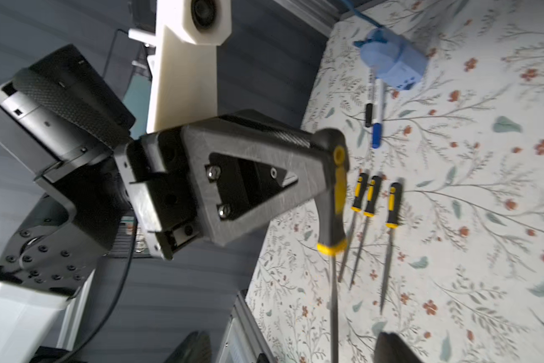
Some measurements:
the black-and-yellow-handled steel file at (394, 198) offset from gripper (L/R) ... right: 14cm
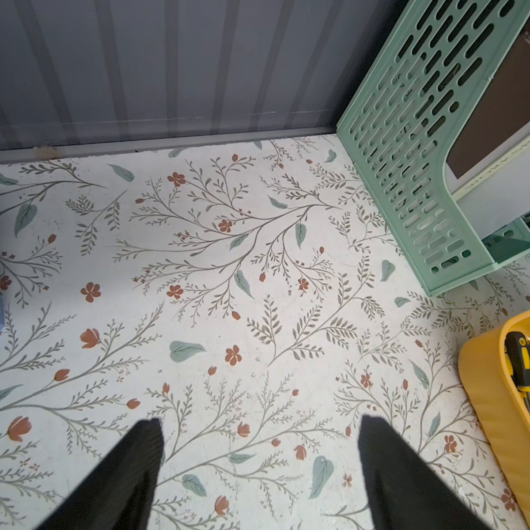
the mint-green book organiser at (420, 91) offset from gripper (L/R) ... right: 17cm
